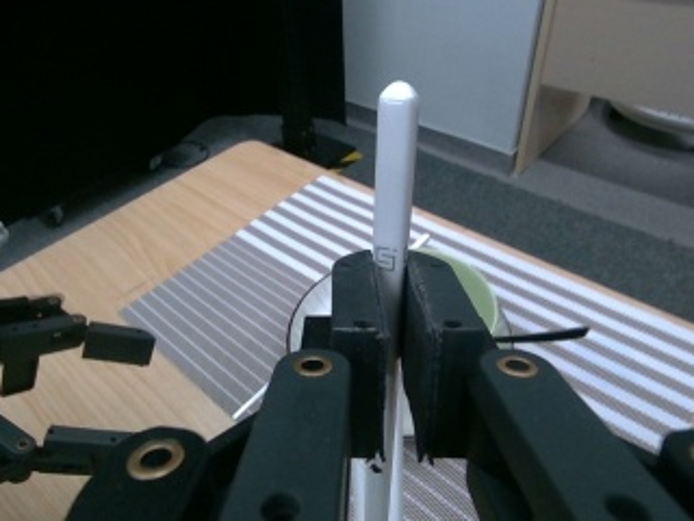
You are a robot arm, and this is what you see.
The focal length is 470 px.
Operator: distance camera point [256, 289]
Use a full sentence.
Robot: Measured from the camera, point [256, 289] is 0.473 m away.
Operator: At what distance from the camera does the white chopstick at pixel [395, 196] appear? Use a full sentence.
Robot: From the lens, the white chopstick at pixel [395, 196] is about 0.095 m away.
Operator: How far from the camera would you say point [662, 218] is? Use a full sentence.
Robot: Along the camera's viewing axis, point [662, 218] is 1.382 m out.
Operator: distance the white chopstick at pixel [395, 196] and point [662, 218]
Use a full sentence.
Robot: The straight-line distance between the white chopstick at pixel [395, 196] and point [662, 218] is 1.588 m.
Operator: Please tell me the depth of point [220, 157] as seen from the camera. Use a full sentence.
Robot: The depth at point [220, 157] is 0.674 m.
Operator: Point [98, 426] — depth? Use a full sentence.
Robot: The depth at point [98, 426] is 0.375 m.
Operator: Is point [512, 315] less than 0.7 m away from where the picture was taken? Write 1 for yes and 0 for no.
Robot: 1
